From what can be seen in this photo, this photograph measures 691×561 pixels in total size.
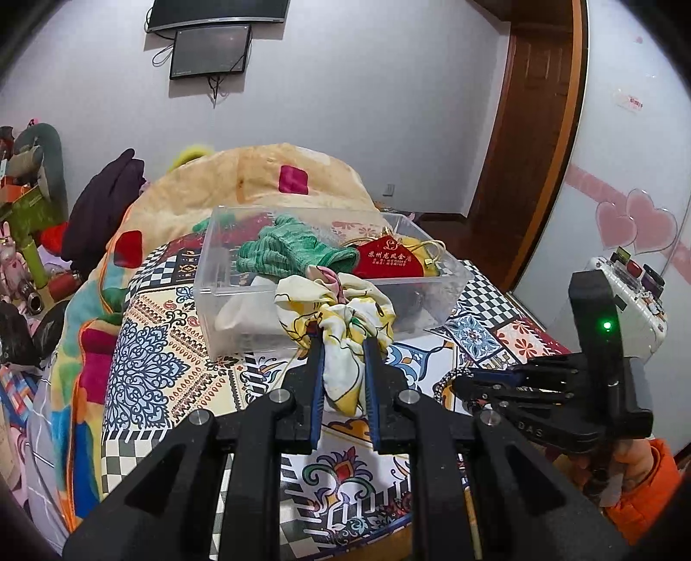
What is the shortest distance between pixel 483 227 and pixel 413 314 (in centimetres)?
221.0

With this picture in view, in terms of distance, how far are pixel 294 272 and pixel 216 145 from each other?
139.1cm

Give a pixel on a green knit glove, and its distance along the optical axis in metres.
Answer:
(285, 248), 0.231 metres

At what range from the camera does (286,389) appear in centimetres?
8.0

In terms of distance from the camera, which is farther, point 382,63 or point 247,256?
point 382,63

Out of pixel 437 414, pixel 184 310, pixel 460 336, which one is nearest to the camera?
pixel 437 414

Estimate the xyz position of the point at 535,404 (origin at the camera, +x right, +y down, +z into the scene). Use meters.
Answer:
(0.134, 0.088, 0.136)

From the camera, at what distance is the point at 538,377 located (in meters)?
0.177

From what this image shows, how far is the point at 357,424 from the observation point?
0.182 m

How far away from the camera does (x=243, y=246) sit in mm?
260

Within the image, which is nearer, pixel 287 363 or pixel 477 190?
pixel 287 363

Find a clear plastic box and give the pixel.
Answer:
(207,297)

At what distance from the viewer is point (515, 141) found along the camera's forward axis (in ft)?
5.176

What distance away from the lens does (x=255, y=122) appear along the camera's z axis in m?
1.215

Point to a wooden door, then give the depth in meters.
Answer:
(526, 129), 1.445 meters

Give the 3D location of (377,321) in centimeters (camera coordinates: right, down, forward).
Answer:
(1.7, 2.3, 14.4)

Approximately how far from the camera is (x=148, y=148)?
101.7cm

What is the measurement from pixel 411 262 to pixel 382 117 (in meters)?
1.599

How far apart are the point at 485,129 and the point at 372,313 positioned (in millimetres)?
2406

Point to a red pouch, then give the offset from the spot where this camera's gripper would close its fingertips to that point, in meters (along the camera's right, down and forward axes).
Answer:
(388,258), offset (0.043, -0.055, 0.135)

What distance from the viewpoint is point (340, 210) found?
0.344 m

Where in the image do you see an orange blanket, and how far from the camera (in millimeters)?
[277, 172], 668 millimeters

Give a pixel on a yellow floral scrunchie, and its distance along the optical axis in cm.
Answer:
[337, 310], 12.9 cm
